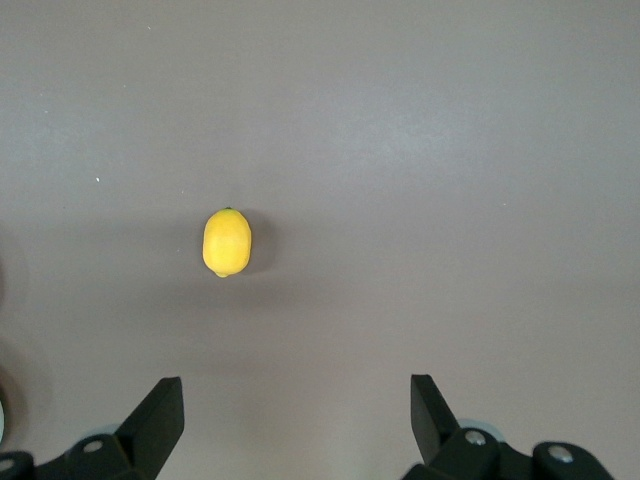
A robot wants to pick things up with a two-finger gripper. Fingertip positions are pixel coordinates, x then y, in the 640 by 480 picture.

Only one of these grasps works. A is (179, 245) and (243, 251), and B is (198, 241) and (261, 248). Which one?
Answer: B

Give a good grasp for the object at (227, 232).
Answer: [[199, 240], [260, 243]]

